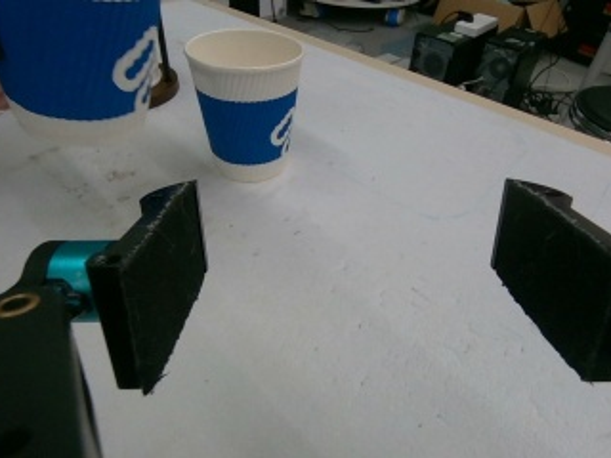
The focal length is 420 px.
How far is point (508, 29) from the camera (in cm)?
167.1
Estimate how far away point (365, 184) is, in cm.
32.2
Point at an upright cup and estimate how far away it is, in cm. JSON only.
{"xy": [245, 102], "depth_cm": 26.5}
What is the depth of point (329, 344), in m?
0.216
